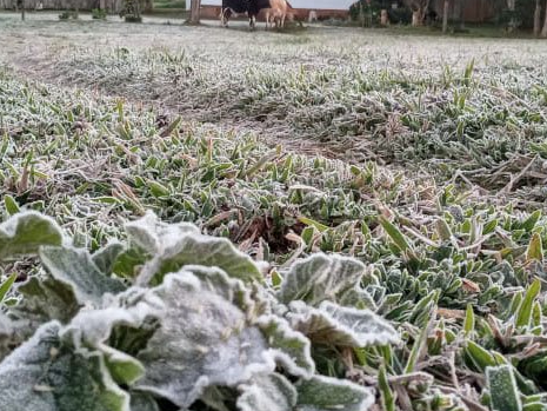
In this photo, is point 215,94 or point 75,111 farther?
point 215,94

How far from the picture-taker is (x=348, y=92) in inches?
196

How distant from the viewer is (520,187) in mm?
3486

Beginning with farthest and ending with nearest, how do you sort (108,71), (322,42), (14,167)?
(322,42) → (108,71) → (14,167)

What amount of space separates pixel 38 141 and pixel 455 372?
247 centimetres

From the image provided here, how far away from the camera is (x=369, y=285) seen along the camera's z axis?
5.34 ft

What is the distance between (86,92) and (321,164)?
3.29 m

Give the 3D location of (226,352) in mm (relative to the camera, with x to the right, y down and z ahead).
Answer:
(-61, 189, 901)

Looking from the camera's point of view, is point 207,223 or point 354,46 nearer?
point 207,223

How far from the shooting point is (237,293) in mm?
962

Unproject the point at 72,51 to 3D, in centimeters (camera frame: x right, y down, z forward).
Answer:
(-273, -209, 928)

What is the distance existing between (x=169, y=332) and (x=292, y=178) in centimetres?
191

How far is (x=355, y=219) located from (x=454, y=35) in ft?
64.0

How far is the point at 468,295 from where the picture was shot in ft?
5.73

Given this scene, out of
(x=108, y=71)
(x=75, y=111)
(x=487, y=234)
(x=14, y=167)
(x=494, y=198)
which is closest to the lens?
(x=487, y=234)

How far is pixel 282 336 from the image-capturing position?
3.12 feet

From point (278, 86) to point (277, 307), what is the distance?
4.59m

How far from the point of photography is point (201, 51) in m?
9.87

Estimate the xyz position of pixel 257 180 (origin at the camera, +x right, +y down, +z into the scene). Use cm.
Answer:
(-6, -10, 271)

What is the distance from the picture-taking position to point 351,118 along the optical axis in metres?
4.53

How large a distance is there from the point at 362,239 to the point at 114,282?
3.88 ft

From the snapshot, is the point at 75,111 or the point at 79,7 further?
the point at 79,7

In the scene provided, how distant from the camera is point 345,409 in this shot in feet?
2.97
